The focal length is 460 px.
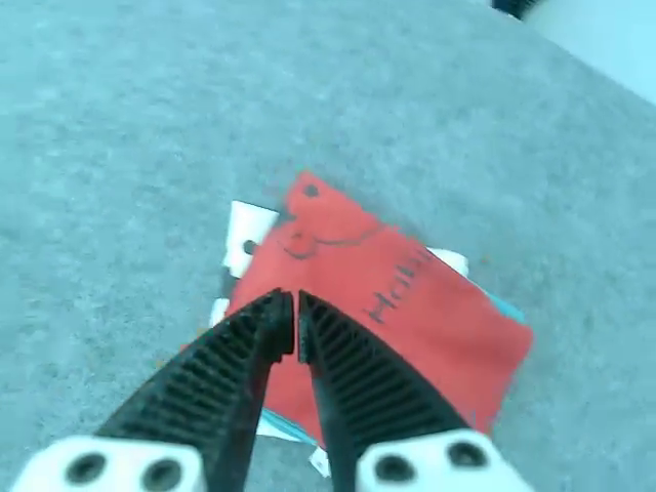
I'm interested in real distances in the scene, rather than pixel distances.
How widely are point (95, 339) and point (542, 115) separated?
37.8cm

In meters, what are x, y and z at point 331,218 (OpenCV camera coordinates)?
(0.006, -0.014, 0.296)

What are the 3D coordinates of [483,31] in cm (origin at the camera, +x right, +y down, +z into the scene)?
(13.3, -17.3, 38.7)

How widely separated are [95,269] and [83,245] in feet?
0.055

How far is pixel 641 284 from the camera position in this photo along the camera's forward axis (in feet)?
1.289

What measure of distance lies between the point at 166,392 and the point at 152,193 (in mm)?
240

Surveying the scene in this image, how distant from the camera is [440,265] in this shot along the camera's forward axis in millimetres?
301

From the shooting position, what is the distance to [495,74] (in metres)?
0.385

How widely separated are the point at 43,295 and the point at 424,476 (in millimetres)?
285

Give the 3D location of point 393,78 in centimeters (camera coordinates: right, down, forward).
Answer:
(5.5, -12.6, 36.2)

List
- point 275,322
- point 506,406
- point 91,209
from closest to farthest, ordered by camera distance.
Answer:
point 275,322, point 91,209, point 506,406

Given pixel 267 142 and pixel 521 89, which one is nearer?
pixel 267 142

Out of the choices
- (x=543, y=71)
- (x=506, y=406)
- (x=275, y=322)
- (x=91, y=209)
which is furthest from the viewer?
(x=543, y=71)

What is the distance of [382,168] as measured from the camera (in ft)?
1.151

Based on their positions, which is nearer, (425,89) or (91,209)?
(91,209)

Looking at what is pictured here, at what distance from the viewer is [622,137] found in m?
0.407

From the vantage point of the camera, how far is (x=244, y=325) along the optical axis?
11.7cm

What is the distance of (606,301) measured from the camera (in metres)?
0.383

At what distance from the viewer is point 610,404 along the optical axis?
0.372 m

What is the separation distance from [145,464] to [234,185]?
263 mm

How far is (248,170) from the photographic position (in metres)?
0.327

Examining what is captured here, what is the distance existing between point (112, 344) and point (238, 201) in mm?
121

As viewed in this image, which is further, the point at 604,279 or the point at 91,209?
the point at 604,279
